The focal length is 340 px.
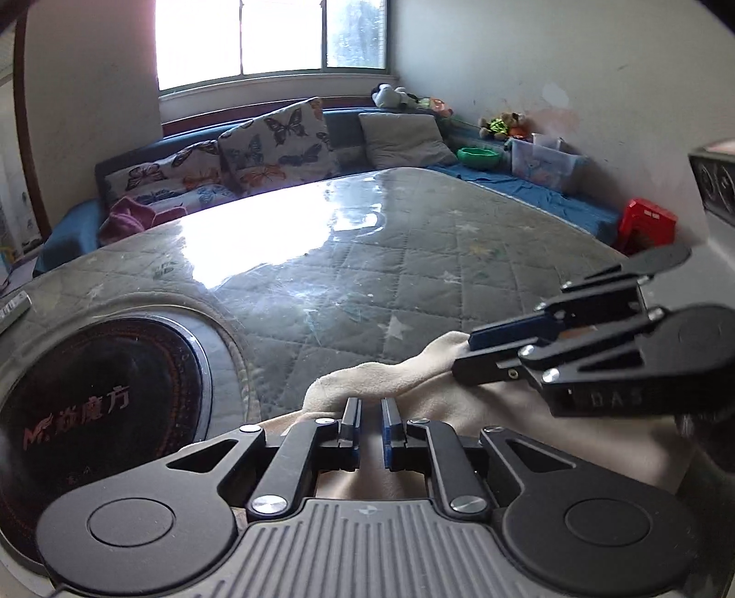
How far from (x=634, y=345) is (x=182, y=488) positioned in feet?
0.477

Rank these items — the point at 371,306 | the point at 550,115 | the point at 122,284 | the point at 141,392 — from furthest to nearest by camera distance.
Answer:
the point at 550,115
the point at 122,284
the point at 371,306
the point at 141,392

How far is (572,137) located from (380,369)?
7.445 ft

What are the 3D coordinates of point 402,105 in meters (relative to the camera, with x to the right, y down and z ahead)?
(0.242, -1.543, 2.047)

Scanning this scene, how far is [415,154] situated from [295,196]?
5.745 feet

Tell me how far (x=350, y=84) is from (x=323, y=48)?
1.377ft

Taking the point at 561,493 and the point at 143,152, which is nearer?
the point at 561,493

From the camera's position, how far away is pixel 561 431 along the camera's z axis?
16.6cm

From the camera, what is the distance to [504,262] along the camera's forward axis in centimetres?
33.3

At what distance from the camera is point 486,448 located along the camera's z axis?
9.2 cm

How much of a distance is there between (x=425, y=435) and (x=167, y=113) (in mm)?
2651

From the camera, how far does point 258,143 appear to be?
60.56 inches

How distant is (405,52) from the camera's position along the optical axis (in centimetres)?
234.2

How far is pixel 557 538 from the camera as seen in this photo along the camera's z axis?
0.153 ft

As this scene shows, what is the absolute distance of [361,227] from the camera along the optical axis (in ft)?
1.309

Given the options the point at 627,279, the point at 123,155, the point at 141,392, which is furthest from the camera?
the point at 123,155

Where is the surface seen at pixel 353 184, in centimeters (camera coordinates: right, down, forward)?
(-2.6, -23.7, 54.5)

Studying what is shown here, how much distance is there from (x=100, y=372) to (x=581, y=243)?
55.1cm

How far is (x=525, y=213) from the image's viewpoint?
18.05 inches

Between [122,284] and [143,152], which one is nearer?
[122,284]

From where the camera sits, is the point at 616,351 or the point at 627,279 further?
the point at 627,279

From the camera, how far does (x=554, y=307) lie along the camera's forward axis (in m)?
0.167

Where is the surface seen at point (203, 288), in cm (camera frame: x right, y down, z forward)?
(-15.8, -3.5, 30.1)
